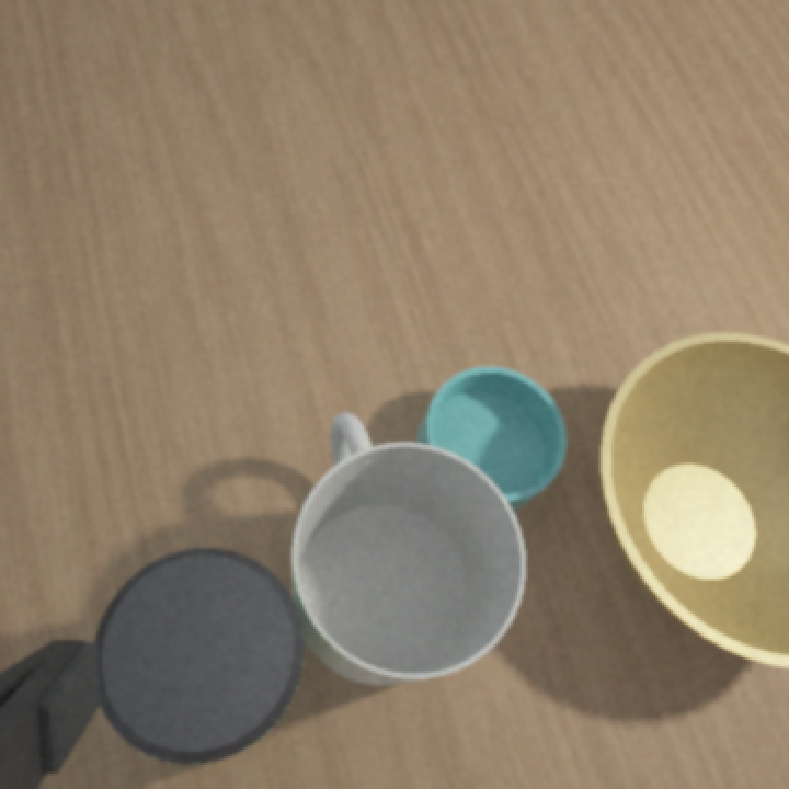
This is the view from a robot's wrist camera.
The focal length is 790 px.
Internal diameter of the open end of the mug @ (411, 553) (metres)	0.09 metres
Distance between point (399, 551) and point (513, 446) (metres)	0.09 metres
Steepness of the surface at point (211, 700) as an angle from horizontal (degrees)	0 degrees
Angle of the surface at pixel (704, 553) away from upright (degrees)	90 degrees
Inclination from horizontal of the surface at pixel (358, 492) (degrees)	88 degrees
